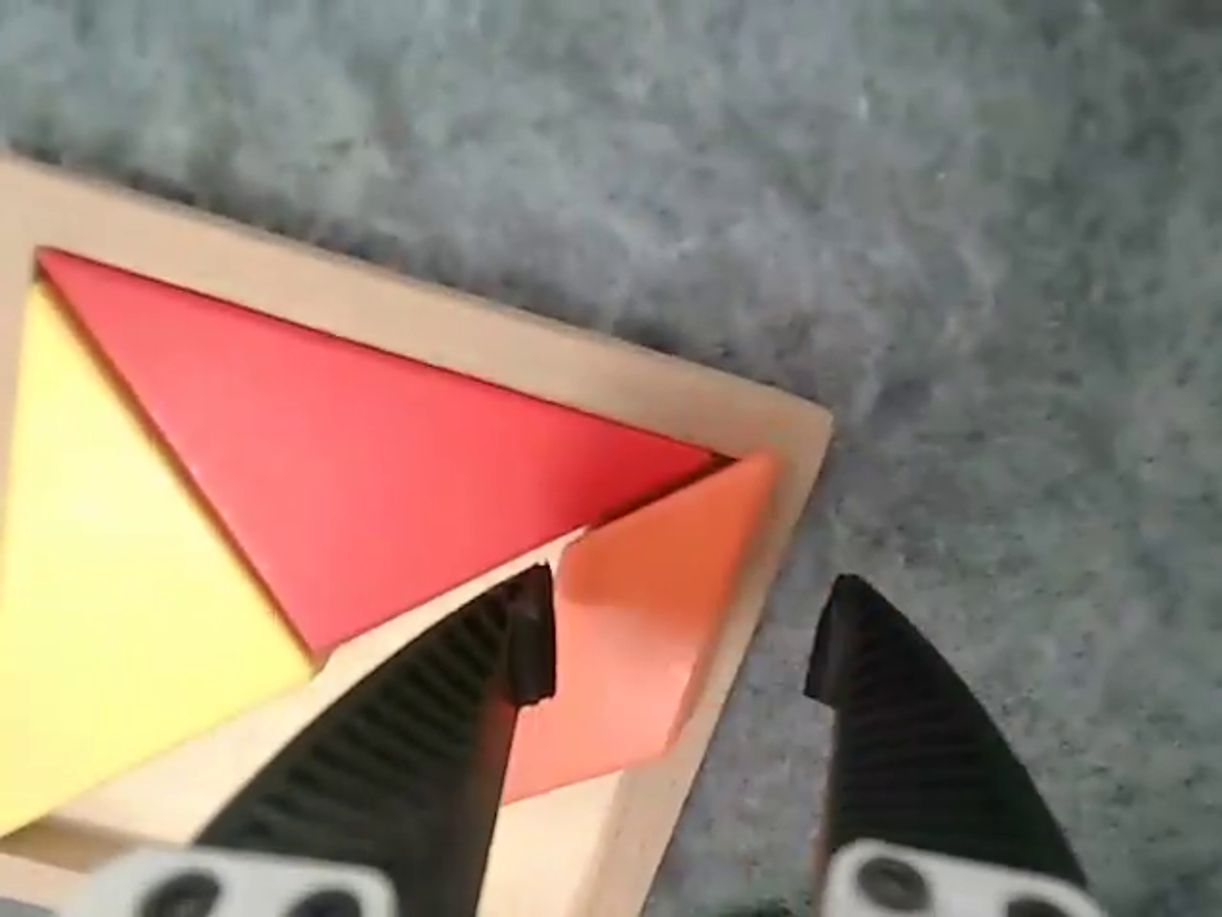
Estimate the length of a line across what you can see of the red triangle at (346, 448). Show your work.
True size ≈ 4.5 cm
Endpoints: (293, 623), (377, 349)
Apparent size = √((377 − 293)² + (623 − 349)²) = 287 px
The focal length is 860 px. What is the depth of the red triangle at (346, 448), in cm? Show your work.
Depth = focal length × true size / apparent size = 860 × 4.5 / 287 = 13.5 cm
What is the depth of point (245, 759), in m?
0.151
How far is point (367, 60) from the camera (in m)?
0.120
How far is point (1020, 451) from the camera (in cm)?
13.4
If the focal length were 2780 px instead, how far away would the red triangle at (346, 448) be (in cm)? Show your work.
Depth = focal length × true size / apparent size = 2780 × 4.5 / 287 = 43.6 cm
